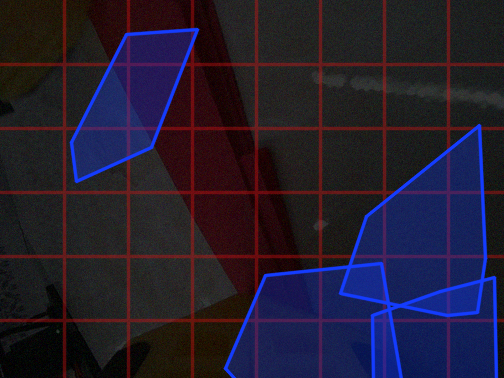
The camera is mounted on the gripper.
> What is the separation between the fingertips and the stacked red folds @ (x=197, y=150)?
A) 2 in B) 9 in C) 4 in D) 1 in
A
